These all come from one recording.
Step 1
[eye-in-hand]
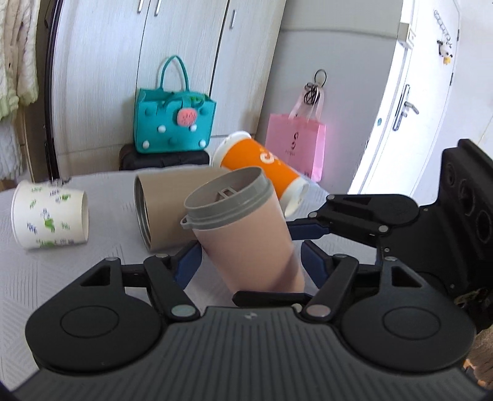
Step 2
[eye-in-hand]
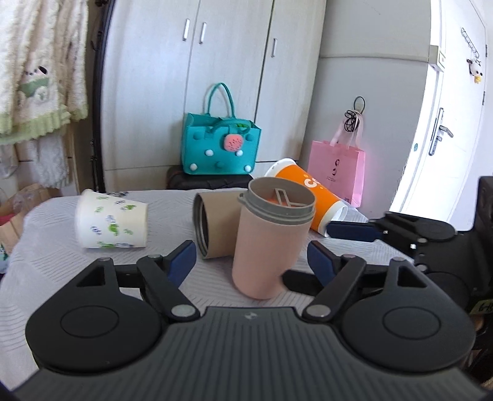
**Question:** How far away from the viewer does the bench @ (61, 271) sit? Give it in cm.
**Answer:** 17.6 centimetres

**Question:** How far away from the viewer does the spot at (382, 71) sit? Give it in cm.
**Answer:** 77.5 centimetres

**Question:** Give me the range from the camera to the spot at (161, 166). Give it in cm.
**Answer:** 95.7 centimetres

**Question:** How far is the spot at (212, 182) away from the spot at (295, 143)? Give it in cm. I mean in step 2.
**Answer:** 61.8 centimetres

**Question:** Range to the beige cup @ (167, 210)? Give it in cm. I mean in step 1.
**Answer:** 18.9 centimetres

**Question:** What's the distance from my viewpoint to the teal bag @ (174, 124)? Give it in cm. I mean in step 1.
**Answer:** 76.0 centimetres

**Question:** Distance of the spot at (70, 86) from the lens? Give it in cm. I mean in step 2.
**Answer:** 56.3 centimetres

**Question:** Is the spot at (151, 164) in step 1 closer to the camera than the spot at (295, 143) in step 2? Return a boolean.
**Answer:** true

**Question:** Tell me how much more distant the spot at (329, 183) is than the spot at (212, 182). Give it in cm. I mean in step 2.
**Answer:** 16.1 centimetres

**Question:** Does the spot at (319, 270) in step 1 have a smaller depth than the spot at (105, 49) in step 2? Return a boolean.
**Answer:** true

